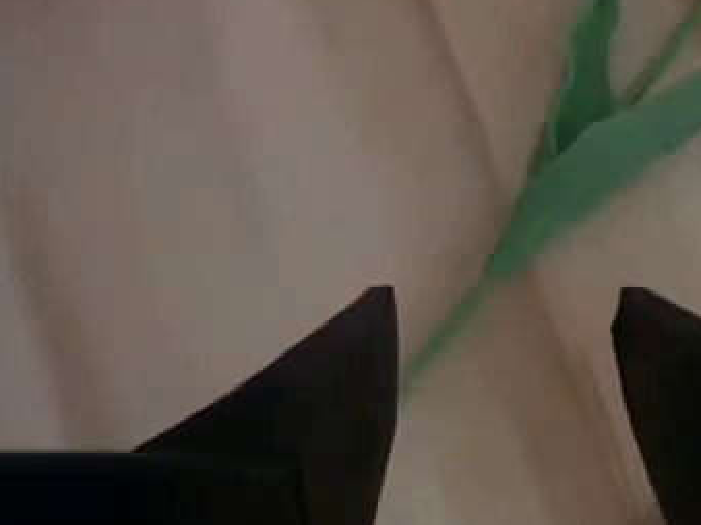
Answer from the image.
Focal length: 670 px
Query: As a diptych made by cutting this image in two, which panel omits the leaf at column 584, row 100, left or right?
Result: left
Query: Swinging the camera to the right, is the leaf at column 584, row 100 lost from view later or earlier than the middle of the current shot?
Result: later
